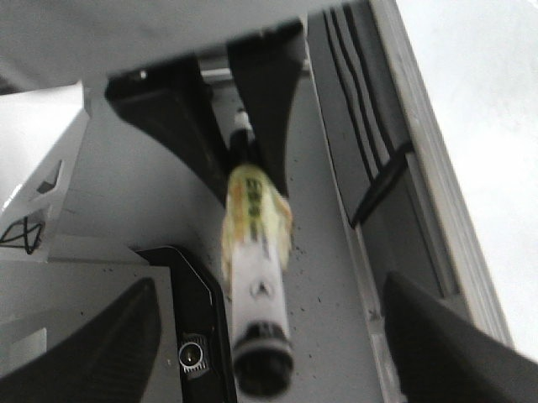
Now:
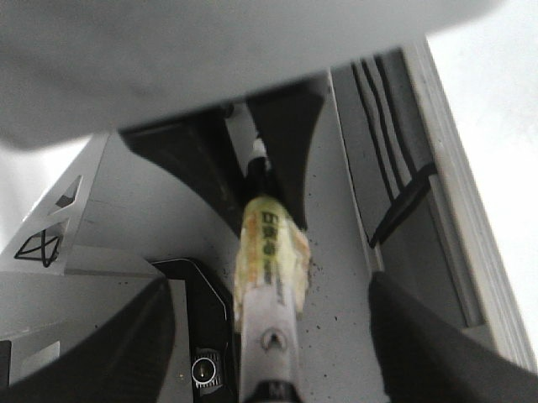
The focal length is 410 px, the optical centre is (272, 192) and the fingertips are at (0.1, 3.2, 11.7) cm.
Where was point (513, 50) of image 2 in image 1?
[483, 27]
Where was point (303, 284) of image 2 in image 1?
[286, 244]
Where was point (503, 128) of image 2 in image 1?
[475, 102]
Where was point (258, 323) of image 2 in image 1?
[246, 275]
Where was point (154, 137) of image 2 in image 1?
[142, 103]
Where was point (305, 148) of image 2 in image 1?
[288, 115]
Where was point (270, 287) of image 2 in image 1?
[256, 244]
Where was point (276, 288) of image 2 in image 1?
[262, 245]
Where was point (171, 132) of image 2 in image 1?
[158, 98]
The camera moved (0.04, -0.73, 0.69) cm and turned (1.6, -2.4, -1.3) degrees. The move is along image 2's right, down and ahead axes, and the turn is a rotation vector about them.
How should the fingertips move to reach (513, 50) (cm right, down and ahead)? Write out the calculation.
In image 1: (483, 27)
Lens distortion: small
Without the rotation = (483, 27) rotated by (-1.6, 2.4, 1.3) degrees = (506, 42)
Disparity in y = 42 − 50 = -8 px, too small to triangulate
Depth by eye ≈ 25.7 cm
Right of the camera ≈ 14.9 cm
Down from the camera ≈ -8.8 cm
Offset = (right, down, depth) − fingertips = (14.9, -8.8, 25.7) − (0.1, 3.2, 11.7) = (14.8, -12.0, 14.0) cm
If I closed now, would that point be between the fingertips? no
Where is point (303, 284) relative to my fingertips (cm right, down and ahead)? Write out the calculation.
In image 1: (286, 244)
Lens distortion: small
Without the rotation = (286, 244) rotated by (-1.6, 2.4, 1.3) degrees = (302, 256)
Disparity in y = 256 − 284 = -28 px
Pixels from centre = 256 − 192 = 64 px
Depth = (focal length × move down − pixels from centre × move ahead) / disparity = (410 × (-0.73) − 64 × 0.69) / (-28) = (-299.3 − 44.16) / (-28) = -343.46 / (-28) = 12.3 cm
Right of the camera = (x − centre x) × depth / focal length = (303 − 272) × 12.3 / 410 = 0.9 cm
Down from the camera = (y − centre y) × depth / focal length = (284 − 192) × 12.3 / 410 = 2.8 cm
Offset = (right, down, depth) − fingertips = (0.9, 2.8, 12.3) − (0.1, 3.2, 11.7) = (0.8, -0.4, 0.6) cm
If I closed now, would that point be between the fingertips? maybe
